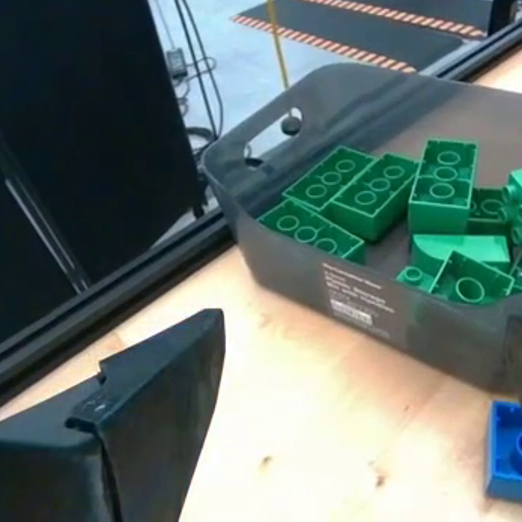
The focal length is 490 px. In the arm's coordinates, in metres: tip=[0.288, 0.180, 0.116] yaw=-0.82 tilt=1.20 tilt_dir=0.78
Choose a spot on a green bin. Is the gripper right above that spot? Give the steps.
Green bin: pixel (438, 223)
Spot straight below the gripper: below the image
Gap right in the image ≈ 0.046 m
Gap up in the image ≈ 0.137 m
Image right, in the arm's axes = (cos(yaw), sin(yaw)) = (cos(-0.82), sin(-0.82)) = (0.682, -0.731)
Image up, in the arm's axes = (-sin(yaw), cos(yaw)) = (0.731, 0.682)
Move = gap right × image right + gap up × image up = 0.046 × (0.682, -0.731) + 0.137 × (0.731, 0.682) = (0.132, 0.060) m
Target = tip + move = (0.288, 0.180) + (0.132, 0.060) = (0.420, 0.240) m
Length of the move = √(0.132² + 0.060²) = 0.145 m
Lined up (within 0.02 m)? 0.145 ≥ 0.02, so no
